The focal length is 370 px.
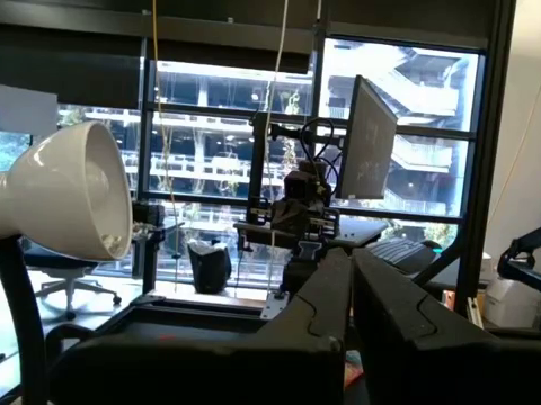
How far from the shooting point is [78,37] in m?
3.302

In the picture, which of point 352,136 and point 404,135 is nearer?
point 352,136

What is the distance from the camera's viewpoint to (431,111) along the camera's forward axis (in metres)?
3.376

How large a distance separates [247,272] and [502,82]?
291.9 centimetres

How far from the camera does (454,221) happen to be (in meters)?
3.467

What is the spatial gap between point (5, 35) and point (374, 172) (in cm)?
354.1

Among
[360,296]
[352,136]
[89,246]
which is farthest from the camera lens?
[352,136]

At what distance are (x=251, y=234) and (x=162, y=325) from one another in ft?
1.809

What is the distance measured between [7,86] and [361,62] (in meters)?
2.981

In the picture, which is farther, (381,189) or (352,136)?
(381,189)

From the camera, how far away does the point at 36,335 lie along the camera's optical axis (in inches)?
14.98

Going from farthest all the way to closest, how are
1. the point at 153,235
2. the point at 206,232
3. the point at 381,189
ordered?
1. the point at 206,232
2. the point at 153,235
3. the point at 381,189

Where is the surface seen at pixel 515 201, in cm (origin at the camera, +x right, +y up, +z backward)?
(215.7, 0.5, -300.3)

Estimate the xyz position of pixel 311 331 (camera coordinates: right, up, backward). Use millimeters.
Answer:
(7, -21, -60)

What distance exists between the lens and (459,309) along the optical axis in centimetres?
75.2

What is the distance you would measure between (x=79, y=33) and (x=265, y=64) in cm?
161.0

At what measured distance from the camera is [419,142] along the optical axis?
3.413 metres

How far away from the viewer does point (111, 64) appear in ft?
10.908

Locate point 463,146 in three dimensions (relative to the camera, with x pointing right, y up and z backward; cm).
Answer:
(189.0, 54.6, -339.9)

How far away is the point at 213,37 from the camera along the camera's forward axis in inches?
126.36

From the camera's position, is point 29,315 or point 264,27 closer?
point 29,315

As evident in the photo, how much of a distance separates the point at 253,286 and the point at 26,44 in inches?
112.98

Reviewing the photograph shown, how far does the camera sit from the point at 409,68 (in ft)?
10.929
